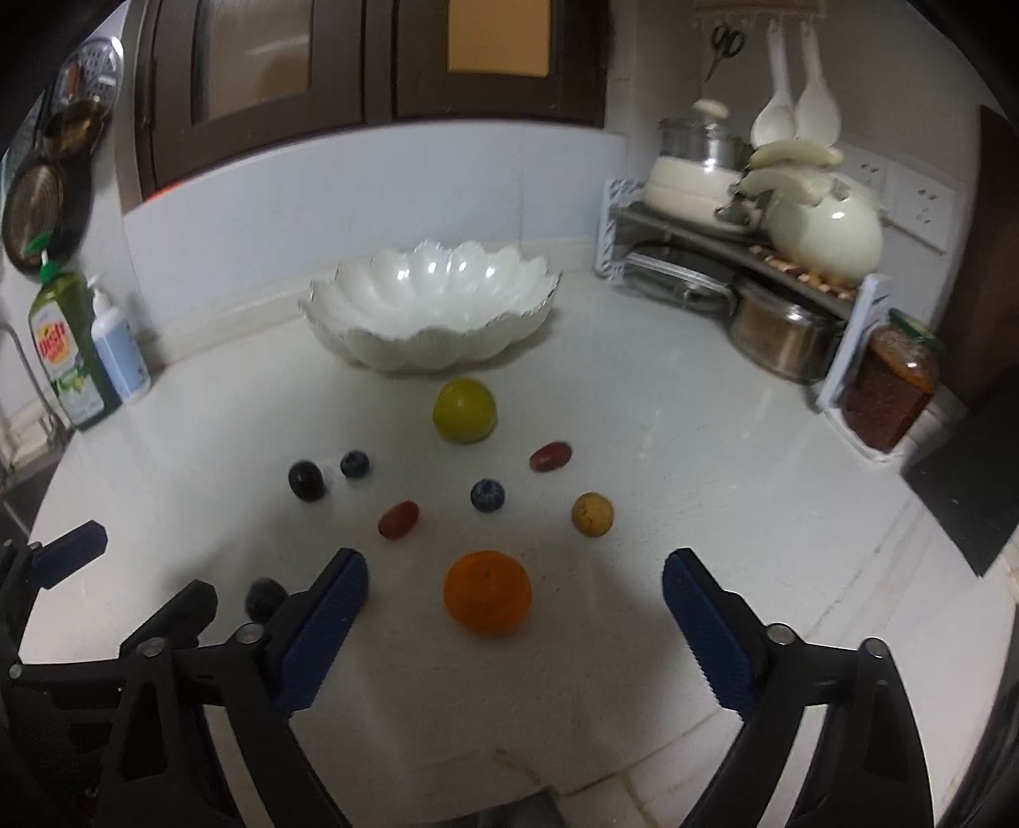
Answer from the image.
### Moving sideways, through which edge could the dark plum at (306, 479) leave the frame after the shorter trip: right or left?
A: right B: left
B

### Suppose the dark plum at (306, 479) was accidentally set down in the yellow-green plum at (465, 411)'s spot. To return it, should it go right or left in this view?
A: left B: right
A

